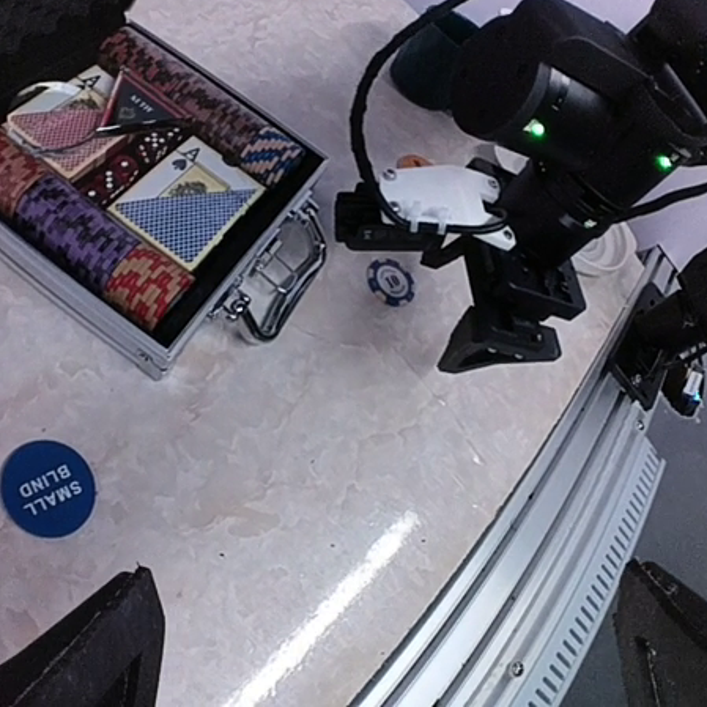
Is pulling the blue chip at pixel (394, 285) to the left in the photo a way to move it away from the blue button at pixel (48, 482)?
No.
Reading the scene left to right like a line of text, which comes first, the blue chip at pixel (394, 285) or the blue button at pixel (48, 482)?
The blue button.
